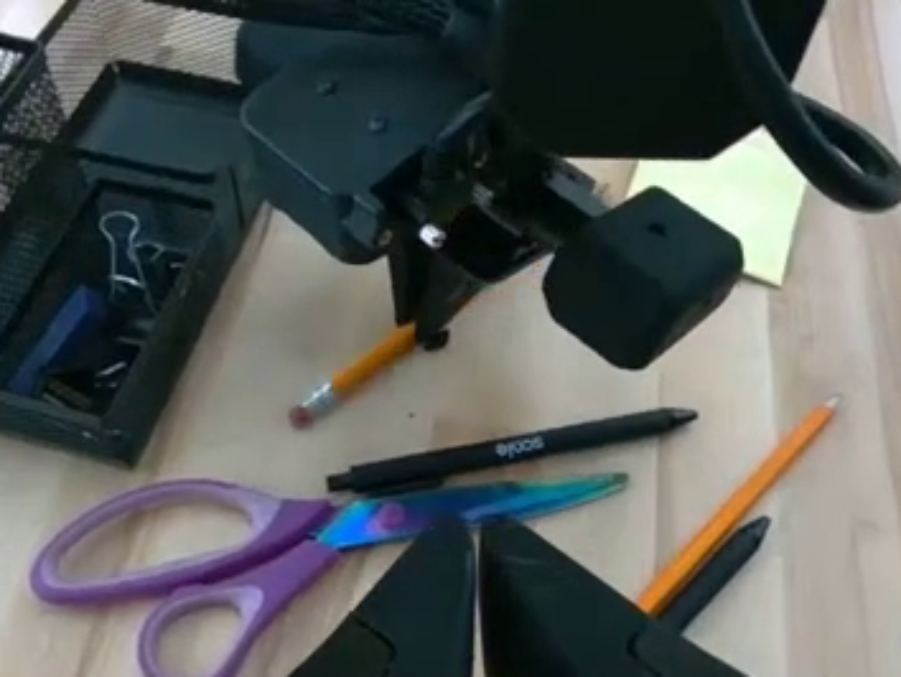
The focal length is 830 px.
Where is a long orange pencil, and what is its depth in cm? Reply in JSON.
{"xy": [675, 576], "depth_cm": 28.7}
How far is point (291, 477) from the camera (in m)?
0.306
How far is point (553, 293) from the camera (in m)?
0.247
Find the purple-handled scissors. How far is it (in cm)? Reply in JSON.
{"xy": [250, 576], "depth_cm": 27.8}
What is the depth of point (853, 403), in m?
0.331
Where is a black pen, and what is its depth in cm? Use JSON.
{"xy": [408, 472], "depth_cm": 30.2}
